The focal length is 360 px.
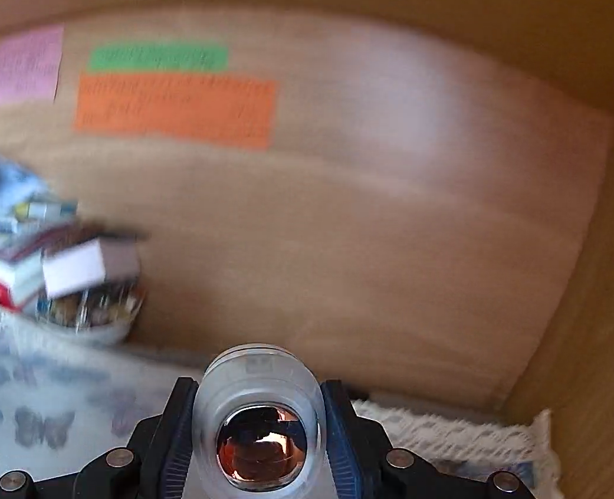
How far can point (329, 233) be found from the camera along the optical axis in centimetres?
33.4

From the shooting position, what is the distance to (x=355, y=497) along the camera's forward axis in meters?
0.067

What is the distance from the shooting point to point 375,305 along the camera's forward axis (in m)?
0.350

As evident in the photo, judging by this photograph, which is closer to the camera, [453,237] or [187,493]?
[187,493]

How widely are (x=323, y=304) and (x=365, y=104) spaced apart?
191 millimetres

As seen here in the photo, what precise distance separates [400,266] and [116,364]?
0.277 meters

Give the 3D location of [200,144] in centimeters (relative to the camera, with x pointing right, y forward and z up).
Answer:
(-9.5, 31.8, 9.9)

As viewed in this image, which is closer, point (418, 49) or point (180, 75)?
point (418, 49)

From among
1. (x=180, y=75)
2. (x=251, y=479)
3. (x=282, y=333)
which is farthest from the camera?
(x=282, y=333)

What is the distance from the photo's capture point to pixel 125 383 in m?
0.270

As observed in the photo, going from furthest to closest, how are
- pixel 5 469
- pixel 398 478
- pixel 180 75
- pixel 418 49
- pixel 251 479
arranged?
pixel 180 75
pixel 418 49
pixel 5 469
pixel 251 479
pixel 398 478

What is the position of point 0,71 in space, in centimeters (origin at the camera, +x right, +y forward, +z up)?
(-36.0, 29.1, 24.5)

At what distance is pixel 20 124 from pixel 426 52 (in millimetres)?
437

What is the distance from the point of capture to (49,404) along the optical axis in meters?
0.219

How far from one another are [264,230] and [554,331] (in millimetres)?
314

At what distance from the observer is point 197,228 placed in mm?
343

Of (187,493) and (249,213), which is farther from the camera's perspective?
(249,213)

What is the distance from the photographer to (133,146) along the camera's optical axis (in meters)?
0.321

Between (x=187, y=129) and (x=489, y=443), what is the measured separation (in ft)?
1.330

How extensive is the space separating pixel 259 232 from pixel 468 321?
22.8 centimetres

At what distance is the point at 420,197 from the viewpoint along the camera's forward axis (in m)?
0.315

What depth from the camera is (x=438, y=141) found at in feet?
0.976

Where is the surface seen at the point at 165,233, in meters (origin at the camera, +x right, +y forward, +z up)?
(-0.141, 0.346, 0.018)
